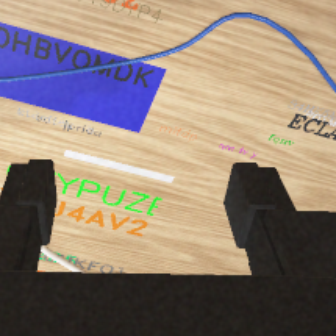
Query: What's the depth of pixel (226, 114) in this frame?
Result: 25 cm
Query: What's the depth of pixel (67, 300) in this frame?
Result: 7 cm
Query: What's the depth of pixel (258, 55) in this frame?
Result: 22 cm
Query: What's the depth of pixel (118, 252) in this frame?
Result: 35 cm
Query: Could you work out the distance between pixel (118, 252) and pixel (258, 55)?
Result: 22 cm
